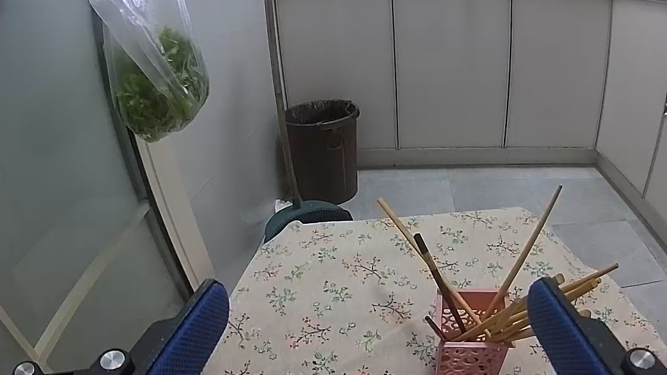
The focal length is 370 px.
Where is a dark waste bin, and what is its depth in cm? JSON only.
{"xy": [322, 128], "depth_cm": 106.0}
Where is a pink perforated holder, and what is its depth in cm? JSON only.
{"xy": [464, 364], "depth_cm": 33.2}
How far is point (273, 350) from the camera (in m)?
0.423
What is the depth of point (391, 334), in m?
0.438
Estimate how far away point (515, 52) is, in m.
1.168
